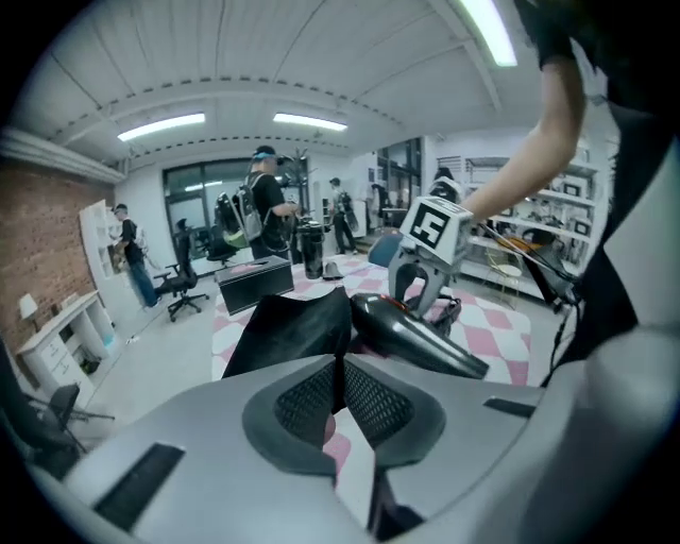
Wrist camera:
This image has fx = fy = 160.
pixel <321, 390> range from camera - 9 cm
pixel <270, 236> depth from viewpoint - 120 cm
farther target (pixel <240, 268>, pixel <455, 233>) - pixel <240, 268>
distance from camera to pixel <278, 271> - 45 cm
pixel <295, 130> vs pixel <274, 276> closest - pixel <274, 276>
